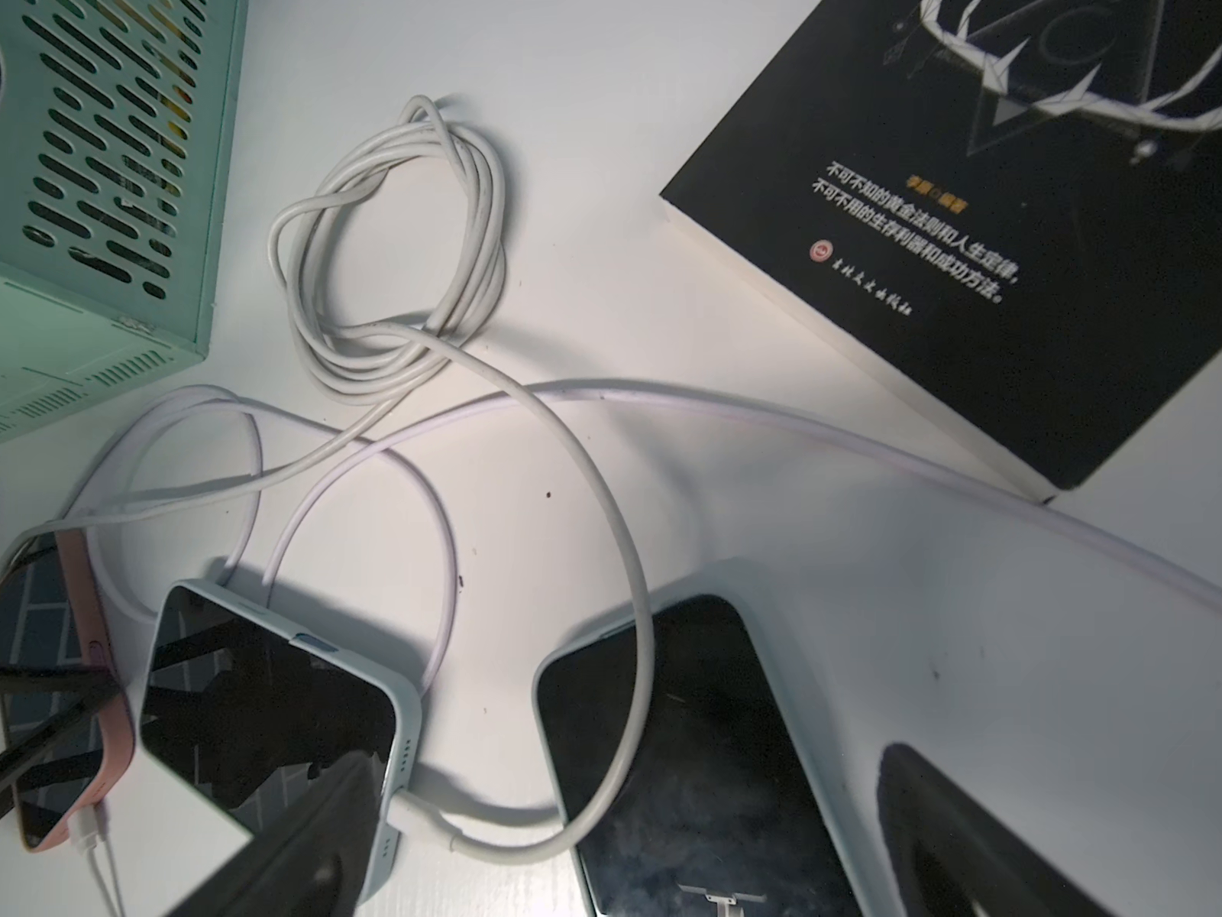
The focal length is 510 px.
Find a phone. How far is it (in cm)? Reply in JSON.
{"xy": [262, 701], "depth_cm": 20.1}
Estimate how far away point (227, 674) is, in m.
0.212
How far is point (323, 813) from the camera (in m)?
0.078
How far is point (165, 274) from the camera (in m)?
0.274
